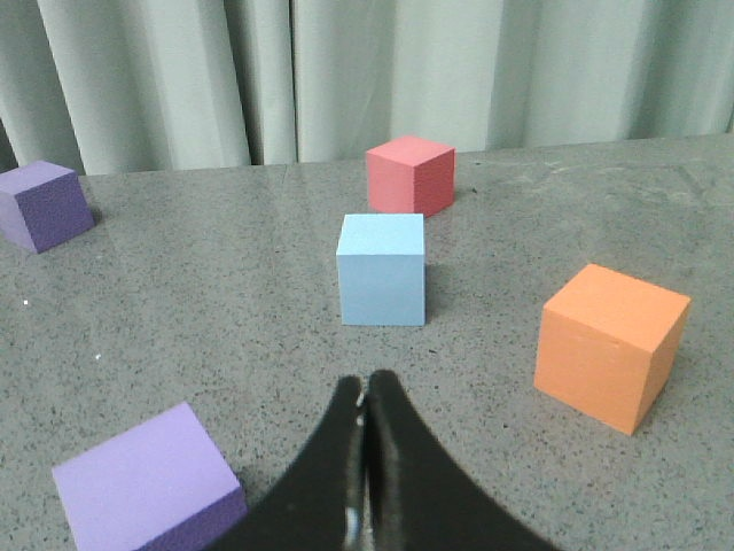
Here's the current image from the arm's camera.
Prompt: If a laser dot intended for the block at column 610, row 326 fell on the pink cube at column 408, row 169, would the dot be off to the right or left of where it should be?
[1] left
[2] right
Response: 1

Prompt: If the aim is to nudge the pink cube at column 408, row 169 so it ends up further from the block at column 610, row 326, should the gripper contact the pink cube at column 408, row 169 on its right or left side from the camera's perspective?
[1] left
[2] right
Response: 2

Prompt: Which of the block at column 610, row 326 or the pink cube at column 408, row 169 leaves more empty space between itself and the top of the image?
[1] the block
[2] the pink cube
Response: 1

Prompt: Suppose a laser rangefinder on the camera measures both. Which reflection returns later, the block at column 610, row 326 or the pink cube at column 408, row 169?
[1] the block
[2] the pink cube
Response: 2

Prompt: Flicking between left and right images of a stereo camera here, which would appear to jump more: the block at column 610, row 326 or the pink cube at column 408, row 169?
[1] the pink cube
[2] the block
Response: 2

